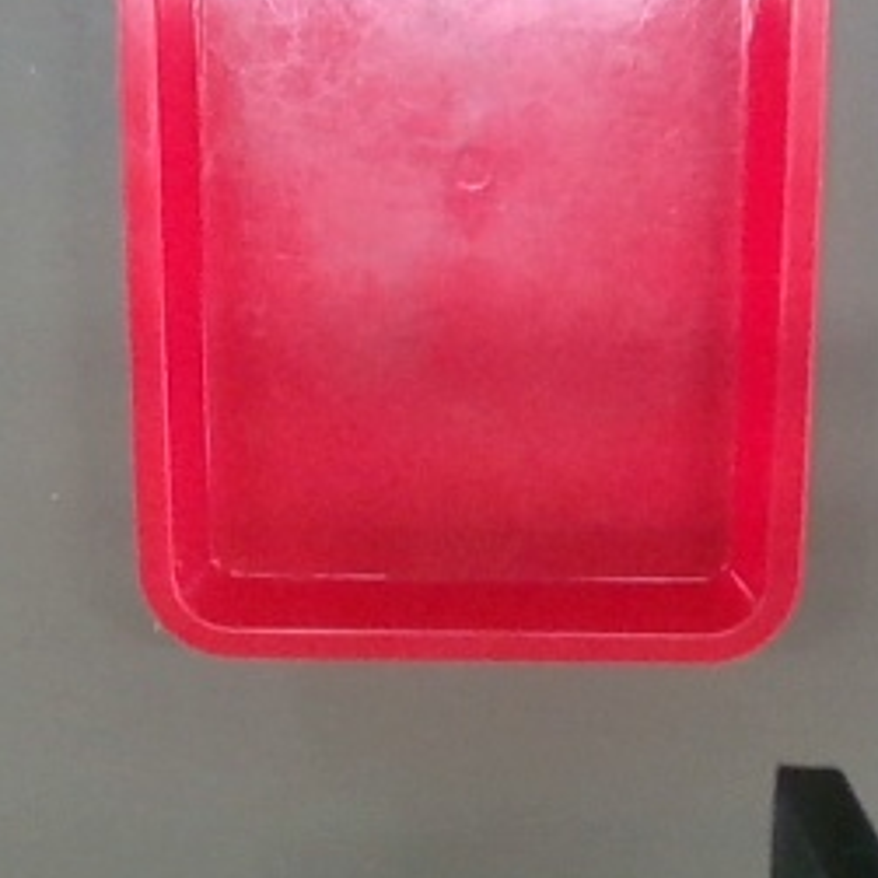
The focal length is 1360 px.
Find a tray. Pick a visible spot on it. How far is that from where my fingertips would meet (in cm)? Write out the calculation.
Where the fingertips would meet: pixel (388, 796), depth ≈ 16.4 cm
Tray: pixel (473, 68), depth ≈ 53.2 cm
Forward = object depth − fingertip depth = 53.2 − 16.4 = 36.8 cm
Right of the fingertips ≈ 0.9 cm
Down from the fingertips ≈ -15.2 cm
Total distance = √(forward² + right² + down²) = √(36.8² + 0.9² + (-15.2)²) = 39.8 cm
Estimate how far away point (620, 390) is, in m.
0.55
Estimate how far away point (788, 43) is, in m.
0.51
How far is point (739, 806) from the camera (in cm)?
58.1
